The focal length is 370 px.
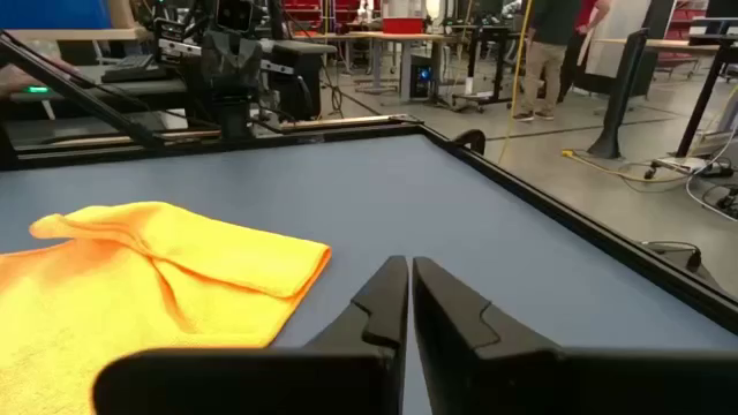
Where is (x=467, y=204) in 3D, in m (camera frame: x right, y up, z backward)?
(0.128, 0.006, -0.486)

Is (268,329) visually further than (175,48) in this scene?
No

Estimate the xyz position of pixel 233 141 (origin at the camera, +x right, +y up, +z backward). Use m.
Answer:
(-0.248, 0.125, -0.679)

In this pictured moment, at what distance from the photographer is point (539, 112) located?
3.86 m

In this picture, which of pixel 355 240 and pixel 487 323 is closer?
pixel 487 323

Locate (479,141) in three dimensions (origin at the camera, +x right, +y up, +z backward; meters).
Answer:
(0.210, 0.131, -0.711)

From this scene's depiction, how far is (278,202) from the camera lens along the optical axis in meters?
0.48

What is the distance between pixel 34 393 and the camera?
0.23 m

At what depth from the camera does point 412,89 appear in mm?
4092

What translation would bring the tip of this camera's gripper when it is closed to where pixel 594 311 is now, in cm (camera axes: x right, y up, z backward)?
(17.7, -6.7, -19.8)

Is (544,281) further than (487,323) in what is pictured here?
Yes

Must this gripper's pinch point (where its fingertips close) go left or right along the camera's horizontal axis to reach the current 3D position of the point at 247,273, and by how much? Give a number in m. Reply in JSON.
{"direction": "left", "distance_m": 0.121}

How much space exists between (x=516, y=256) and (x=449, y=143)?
0.35 m

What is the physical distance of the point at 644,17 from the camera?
393.1cm

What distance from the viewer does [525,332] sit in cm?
6.3

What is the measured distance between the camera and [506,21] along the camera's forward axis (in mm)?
3954

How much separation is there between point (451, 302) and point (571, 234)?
408 millimetres

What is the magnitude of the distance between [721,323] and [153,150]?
2.469 feet

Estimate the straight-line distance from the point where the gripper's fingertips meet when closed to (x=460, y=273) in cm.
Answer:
25.7

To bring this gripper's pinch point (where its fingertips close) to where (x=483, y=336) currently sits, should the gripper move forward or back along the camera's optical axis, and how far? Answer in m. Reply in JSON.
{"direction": "back", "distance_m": 0.048}

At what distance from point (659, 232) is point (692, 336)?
80.78 inches

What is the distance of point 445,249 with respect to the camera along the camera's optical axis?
38.7cm

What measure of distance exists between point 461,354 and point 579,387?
0.095ft

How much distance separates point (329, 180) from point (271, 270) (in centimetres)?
23.1

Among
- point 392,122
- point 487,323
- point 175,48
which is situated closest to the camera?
point 487,323

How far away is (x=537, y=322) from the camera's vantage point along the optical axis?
0.29 metres

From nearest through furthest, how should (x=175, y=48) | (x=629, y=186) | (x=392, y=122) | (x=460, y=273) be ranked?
(x=460, y=273)
(x=175, y=48)
(x=392, y=122)
(x=629, y=186)
